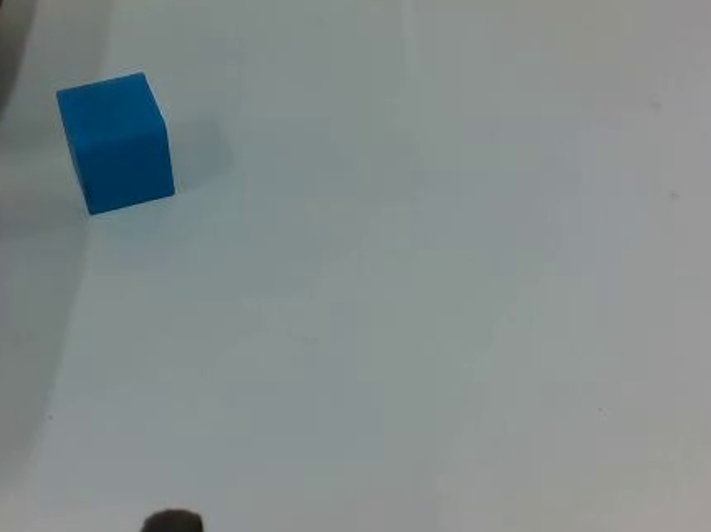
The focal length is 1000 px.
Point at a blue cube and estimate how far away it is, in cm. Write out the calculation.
Pixel: (113, 119)
Opposite edges: (103, 81), (133, 203)
Apparent size = √((133 - 103)² + (203 - 81)²) = 126 px
Real size ≈ 6.7 cm
Depth = focal length × real size / apparent size = 1000 × 6.7 / 126 = 53.2 cm
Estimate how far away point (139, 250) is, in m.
0.529
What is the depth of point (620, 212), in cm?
53.4
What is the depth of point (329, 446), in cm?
44.7
